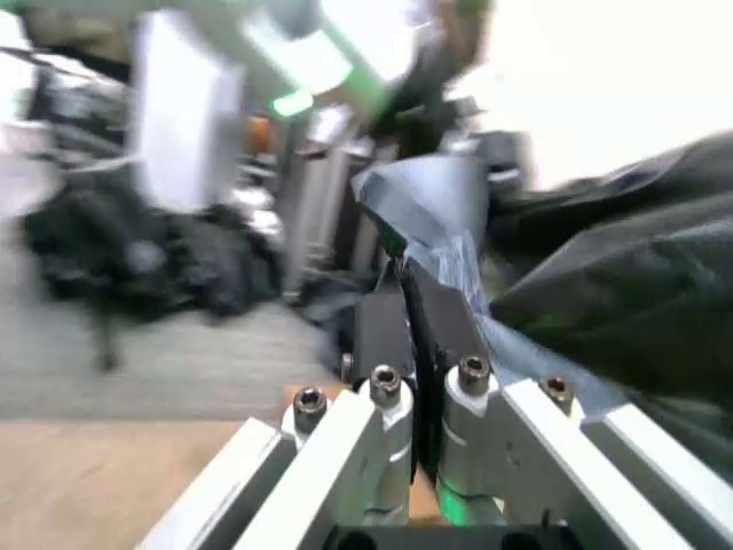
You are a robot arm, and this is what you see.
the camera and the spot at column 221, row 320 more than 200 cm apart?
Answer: No
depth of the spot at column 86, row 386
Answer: 63.9 cm
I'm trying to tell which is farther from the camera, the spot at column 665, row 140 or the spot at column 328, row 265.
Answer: The spot at column 328, row 265
